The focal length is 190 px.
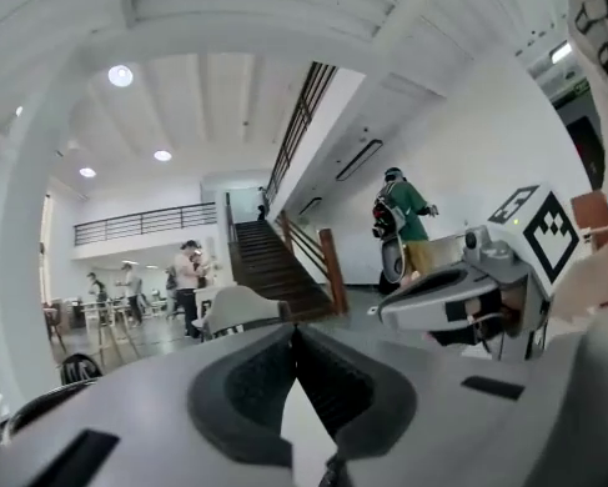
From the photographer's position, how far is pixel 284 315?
3.749 feet

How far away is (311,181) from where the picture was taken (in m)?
3.890

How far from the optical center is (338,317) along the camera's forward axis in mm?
2584

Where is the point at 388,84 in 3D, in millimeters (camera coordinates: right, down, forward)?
(1023, -1836, 1695)

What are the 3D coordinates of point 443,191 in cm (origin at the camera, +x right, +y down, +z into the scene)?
(186.0, -66.2, 215.5)

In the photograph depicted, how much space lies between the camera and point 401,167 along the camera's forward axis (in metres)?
2.679

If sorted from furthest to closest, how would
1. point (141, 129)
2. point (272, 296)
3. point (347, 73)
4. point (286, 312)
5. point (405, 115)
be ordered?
point (141, 129) → point (272, 296) → point (405, 115) → point (347, 73) → point (286, 312)

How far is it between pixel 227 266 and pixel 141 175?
5.978m

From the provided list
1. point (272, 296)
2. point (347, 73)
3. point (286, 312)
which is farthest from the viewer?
point (272, 296)

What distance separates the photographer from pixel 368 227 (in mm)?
3648

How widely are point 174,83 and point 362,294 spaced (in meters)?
6.605

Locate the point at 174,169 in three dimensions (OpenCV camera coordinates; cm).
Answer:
(-453.6, -258.6, 547.2)

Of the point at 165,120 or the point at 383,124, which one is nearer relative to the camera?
the point at 383,124

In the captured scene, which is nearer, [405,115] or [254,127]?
[405,115]

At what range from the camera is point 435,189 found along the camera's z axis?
89.07 inches

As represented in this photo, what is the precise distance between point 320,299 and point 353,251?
1688mm

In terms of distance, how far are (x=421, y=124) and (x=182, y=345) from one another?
4628 millimetres

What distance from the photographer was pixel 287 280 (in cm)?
351.0

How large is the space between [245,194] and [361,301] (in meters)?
5.728

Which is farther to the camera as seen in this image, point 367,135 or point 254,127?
point 254,127

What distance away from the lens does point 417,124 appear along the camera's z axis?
2203 mm

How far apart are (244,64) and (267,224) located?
15.020 ft

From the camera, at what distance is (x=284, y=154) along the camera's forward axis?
13.396 feet
